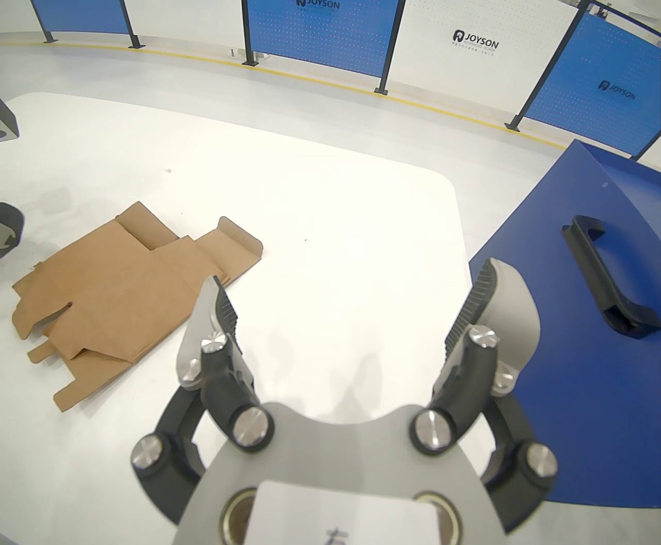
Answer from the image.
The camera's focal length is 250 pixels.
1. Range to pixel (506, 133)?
262 centimeters
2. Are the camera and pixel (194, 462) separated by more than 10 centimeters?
no
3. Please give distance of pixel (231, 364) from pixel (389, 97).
324 centimeters
